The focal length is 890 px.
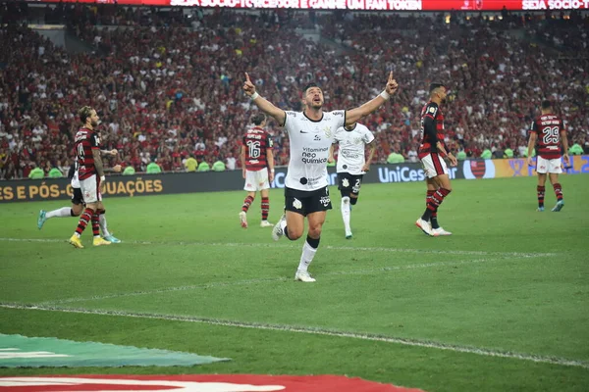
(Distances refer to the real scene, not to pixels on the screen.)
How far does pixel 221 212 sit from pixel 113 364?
17739mm

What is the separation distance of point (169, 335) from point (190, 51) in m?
38.8

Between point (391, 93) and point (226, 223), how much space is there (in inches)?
389

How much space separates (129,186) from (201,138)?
25.1 ft

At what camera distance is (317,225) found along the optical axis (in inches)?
450

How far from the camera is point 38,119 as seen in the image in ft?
123

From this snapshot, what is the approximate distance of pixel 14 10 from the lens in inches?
1688

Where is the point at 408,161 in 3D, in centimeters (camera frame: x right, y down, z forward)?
(535, -163, 4144)

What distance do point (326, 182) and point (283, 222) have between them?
1.03 metres

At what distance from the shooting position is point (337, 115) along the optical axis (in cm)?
1173

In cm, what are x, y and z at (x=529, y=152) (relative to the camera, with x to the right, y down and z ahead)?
(566, -105, 2133)

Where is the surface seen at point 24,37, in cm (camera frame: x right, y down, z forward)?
(-1267, -743, 4153)

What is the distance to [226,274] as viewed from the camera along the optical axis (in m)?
12.2

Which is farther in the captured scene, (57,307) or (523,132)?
(523,132)

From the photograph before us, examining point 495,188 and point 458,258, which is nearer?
point 458,258

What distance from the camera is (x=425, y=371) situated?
6.55 metres

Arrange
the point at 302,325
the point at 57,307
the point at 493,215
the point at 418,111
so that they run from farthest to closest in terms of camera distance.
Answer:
the point at 418,111 > the point at 493,215 > the point at 57,307 > the point at 302,325

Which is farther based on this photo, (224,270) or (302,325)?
(224,270)

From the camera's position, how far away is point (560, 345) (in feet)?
23.8

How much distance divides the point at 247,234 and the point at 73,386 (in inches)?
474

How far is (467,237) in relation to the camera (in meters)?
16.0

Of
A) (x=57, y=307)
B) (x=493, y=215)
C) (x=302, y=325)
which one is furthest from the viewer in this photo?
(x=493, y=215)

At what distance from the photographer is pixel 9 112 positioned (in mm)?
37312
